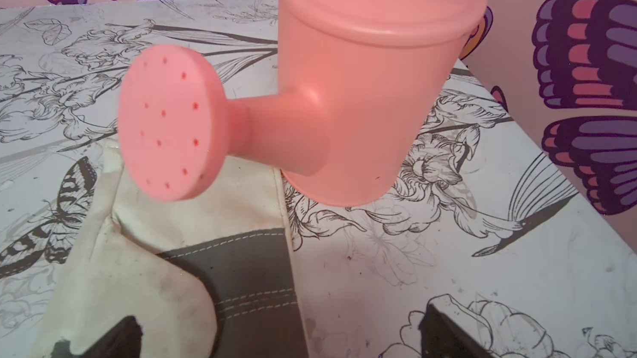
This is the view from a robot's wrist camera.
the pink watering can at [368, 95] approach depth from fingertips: 6.7 cm
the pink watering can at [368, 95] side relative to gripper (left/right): Right
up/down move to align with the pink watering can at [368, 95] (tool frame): 5.6 cm up
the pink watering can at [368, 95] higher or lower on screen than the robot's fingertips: Higher
